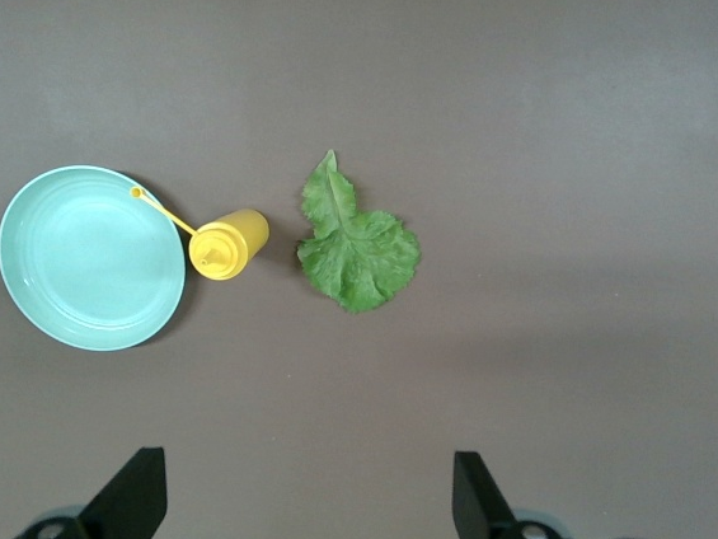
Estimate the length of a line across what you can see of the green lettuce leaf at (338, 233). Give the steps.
True size ≈ 14.1 cm
Edges: (304, 198), (395, 292)
Size in pixels = √((395 - 304)² + (292 - 198)²) = 131 px
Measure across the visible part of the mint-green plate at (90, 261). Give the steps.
True size ≈ 19.9 cm
Edges: (25, 185), (154, 333)
Size in pixels = √((154 - 25)² + (333 - 185)²) = 196 px
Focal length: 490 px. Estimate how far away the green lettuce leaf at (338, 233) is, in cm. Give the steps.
Depth = focal length × true size / size in pixels = 490 × 14.1 / 131 = 52.7 cm
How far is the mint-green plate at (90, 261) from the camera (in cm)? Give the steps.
Depth = focal length × true size / size in pixels = 490 × 19.9 / 196 = 49.8 cm
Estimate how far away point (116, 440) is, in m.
0.589
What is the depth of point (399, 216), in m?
0.527
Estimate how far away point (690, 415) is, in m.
0.573
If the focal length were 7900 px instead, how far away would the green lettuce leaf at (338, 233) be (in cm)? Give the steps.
Depth = focal length × true size / size in pixels = 7900 × 14.1 / 131 = 850.3 cm
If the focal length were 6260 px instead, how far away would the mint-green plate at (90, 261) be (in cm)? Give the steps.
Depth = focal length × true size / size in pixels = 6260 × 19.9 / 196 = 635.6 cm
